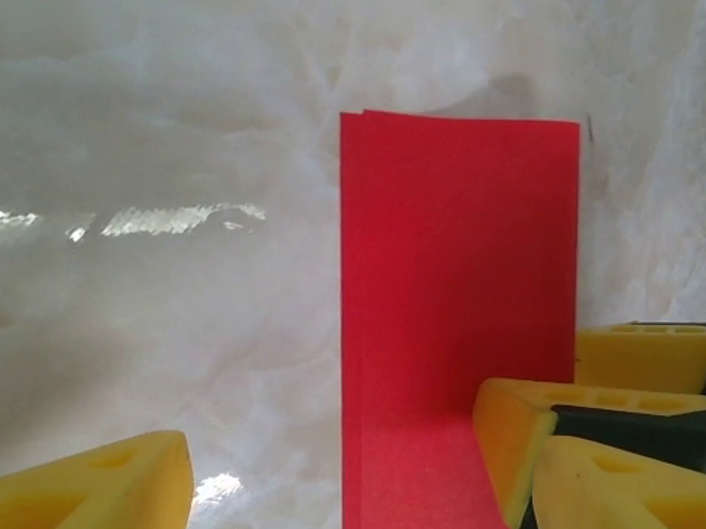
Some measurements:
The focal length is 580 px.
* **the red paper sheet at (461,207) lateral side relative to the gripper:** right
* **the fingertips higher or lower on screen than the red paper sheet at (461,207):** lower
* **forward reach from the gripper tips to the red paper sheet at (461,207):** 3.4 in
